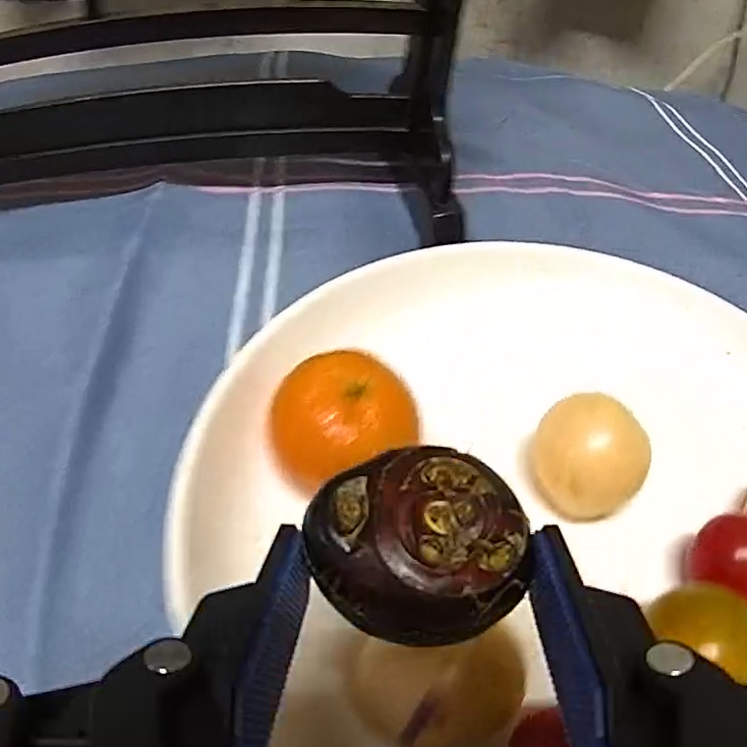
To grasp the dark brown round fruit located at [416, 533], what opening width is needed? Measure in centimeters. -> I'd estimate 4.0 cm.
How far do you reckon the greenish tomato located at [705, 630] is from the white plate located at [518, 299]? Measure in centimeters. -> Looks like 15.3 cm.
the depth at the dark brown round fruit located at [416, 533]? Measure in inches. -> 4.2 in from the camera.
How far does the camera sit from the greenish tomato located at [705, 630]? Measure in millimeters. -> Maybe 137 mm.
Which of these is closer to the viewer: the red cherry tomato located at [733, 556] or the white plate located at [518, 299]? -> The red cherry tomato, it seems.
